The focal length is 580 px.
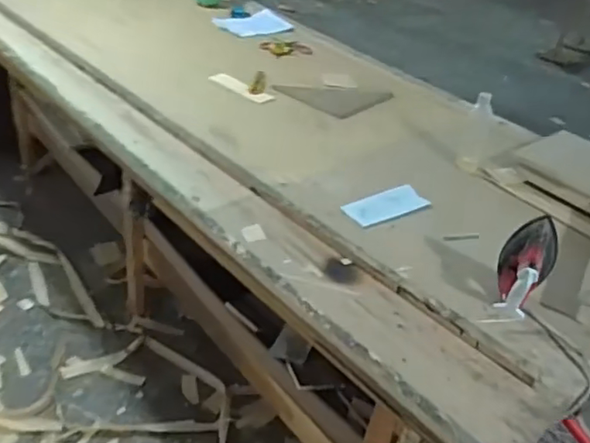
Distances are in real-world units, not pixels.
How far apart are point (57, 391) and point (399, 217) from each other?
1295 millimetres

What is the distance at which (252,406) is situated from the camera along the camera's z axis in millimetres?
1876

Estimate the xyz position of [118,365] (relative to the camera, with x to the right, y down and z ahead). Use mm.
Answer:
(-614, 504, 2021)

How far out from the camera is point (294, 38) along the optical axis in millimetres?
2435

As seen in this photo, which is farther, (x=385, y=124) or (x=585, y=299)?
(x=385, y=124)

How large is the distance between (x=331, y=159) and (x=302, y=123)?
222 millimetres

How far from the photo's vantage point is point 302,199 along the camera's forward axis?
4.832 feet

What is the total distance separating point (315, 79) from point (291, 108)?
211 mm

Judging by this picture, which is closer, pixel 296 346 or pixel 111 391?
pixel 296 346

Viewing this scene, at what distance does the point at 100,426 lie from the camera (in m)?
1.844

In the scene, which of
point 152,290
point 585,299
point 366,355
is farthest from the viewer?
point 152,290

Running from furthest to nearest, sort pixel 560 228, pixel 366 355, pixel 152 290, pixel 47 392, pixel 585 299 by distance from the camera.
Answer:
pixel 152 290 → pixel 47 392 → pixel 560 228 → pixel 585 299 → pixel 366 355

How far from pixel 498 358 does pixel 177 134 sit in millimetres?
1073

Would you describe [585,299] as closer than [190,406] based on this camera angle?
Yes

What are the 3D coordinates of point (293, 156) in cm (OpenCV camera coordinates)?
(-0.3, -18.9, 169.3)

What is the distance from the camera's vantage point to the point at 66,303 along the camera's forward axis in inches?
90.38

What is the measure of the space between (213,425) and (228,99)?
1.074 meters

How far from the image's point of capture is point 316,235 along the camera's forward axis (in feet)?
4.373

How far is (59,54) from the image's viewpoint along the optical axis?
6.928 ft

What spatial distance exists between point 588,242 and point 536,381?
1.525ft

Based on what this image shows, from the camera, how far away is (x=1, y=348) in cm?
210.7

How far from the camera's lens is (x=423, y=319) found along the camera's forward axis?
1134mm

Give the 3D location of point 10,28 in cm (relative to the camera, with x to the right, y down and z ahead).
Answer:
(-112.9, -76.6, 229.9)
